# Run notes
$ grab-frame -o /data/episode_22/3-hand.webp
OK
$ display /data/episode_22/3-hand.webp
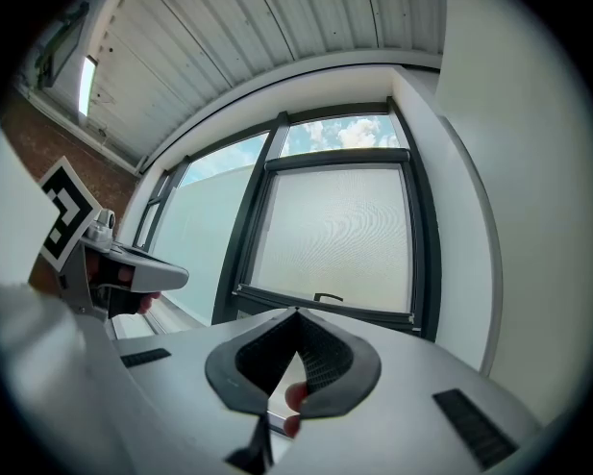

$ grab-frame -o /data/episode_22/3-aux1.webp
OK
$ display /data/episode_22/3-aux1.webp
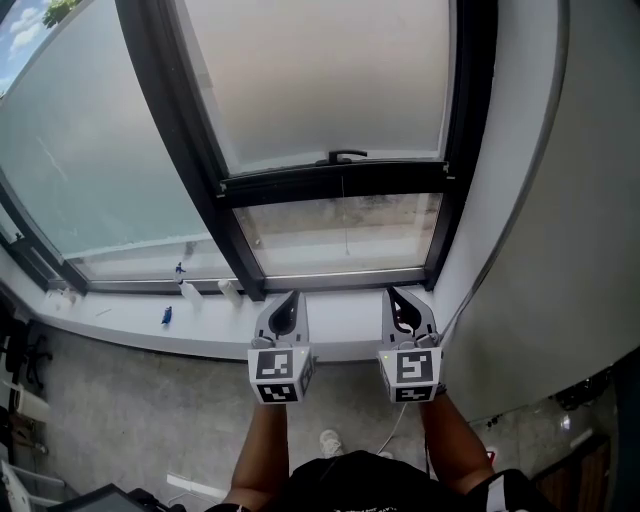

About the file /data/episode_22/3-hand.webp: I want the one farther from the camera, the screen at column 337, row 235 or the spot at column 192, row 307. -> spot at column 192, row 307
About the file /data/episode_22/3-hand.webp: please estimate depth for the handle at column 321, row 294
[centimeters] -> 59
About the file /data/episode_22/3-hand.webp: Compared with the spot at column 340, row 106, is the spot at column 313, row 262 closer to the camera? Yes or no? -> yes
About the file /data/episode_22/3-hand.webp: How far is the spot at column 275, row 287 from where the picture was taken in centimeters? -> 70
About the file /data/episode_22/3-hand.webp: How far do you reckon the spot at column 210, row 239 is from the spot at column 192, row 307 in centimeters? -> 52
